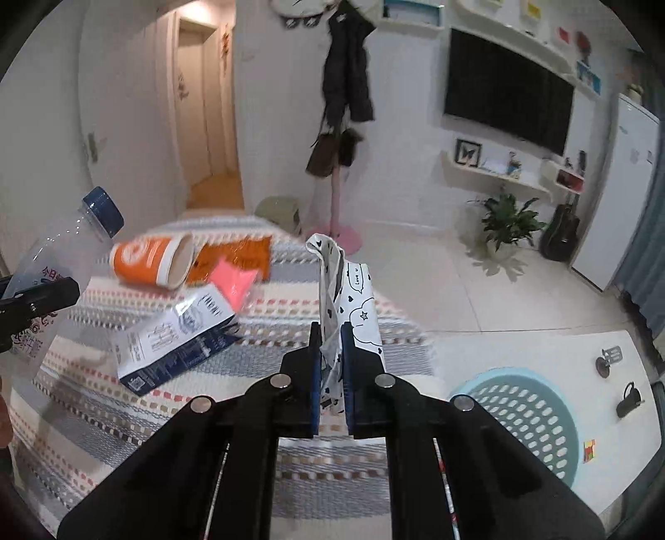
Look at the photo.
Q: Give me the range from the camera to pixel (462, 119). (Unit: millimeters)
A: about 1281 millimeters
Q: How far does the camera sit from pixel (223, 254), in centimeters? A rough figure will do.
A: about 31 centimeters
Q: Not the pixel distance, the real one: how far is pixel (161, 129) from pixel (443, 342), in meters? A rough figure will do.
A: about 2.51 meters
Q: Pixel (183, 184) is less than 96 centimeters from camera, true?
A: no
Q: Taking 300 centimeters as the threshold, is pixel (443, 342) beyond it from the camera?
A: no
